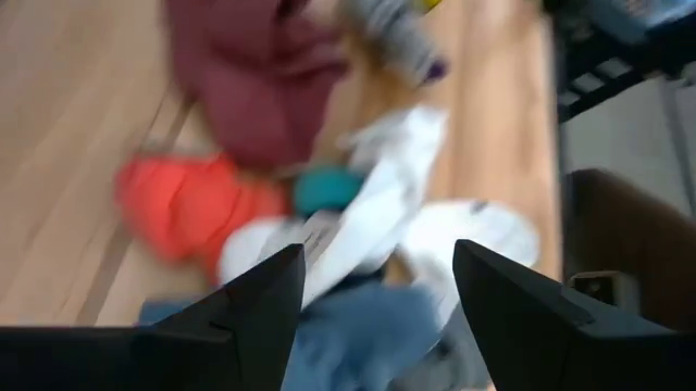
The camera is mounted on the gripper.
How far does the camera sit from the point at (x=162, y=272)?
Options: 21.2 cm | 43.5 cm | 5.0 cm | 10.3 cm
21.2 cm
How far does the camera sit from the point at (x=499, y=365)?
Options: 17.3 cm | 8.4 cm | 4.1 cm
8.4 cm
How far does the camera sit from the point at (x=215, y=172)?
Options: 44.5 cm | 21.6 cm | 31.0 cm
21.6 cm
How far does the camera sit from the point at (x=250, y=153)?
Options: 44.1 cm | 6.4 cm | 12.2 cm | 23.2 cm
23.2 cm
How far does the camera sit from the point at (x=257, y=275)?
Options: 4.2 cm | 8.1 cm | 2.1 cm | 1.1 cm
8.1 cm
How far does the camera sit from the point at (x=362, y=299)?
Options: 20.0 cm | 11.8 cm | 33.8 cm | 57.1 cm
20.0 cm
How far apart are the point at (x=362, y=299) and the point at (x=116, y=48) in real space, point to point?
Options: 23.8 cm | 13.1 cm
23.8 cm
